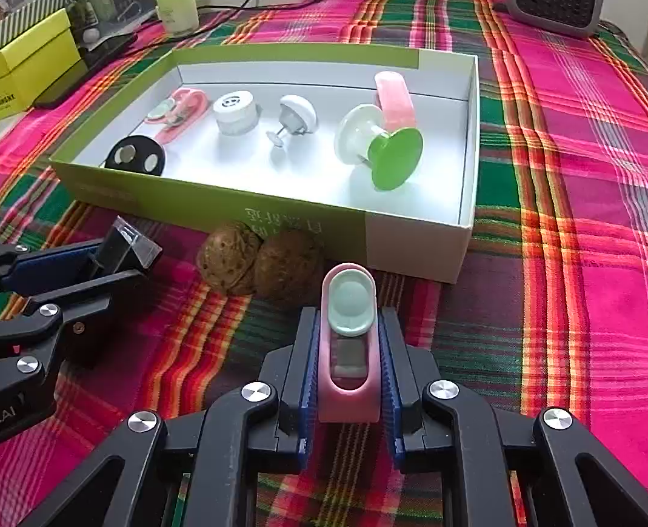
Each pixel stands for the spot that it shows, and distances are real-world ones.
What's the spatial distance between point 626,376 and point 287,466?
0.134 metres
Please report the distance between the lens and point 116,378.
0.138 metres
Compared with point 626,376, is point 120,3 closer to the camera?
no
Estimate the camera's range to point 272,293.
0.138 metres
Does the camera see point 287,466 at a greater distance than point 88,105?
no
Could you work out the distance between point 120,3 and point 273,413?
0.730 metres
